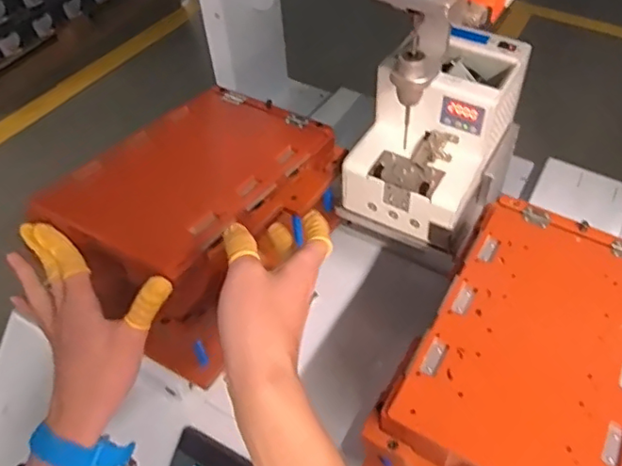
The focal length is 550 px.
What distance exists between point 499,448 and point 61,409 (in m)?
0.326

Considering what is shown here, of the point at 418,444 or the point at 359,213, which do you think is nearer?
the point at 418,444

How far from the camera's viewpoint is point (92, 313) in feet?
1.564

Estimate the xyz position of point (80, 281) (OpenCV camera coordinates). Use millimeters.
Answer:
(-186, 39, 486)

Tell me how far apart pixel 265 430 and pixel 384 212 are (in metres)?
0.308

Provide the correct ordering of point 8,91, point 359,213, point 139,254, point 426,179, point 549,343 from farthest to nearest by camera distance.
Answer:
point 8,91, point 359,213, point 426,179, point 139,254, point 549,343

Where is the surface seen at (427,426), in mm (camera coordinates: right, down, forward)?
(83, 135, 386)

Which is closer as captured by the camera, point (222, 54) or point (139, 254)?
point (139, 254)

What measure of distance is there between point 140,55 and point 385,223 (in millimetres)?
1855

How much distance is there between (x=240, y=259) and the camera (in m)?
0.372

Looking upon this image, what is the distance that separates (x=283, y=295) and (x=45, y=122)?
1.836 m

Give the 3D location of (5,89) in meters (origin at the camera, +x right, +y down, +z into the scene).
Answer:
(-1.089, -0.524, 2.126)

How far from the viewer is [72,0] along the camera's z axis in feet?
6.963

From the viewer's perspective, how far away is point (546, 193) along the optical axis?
69.9cm

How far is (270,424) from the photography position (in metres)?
0.327

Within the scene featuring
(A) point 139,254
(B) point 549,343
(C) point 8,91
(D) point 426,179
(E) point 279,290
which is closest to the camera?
(E) point 279,290

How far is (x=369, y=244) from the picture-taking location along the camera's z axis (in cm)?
70.3

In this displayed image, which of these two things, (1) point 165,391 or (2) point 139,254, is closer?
(2) point 139,254

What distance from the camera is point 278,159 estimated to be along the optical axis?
557mm

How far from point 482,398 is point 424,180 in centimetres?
23.1

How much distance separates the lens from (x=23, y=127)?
1.962 m

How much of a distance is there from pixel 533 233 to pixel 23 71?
215.8 centimetres

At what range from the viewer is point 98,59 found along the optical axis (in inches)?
87.13
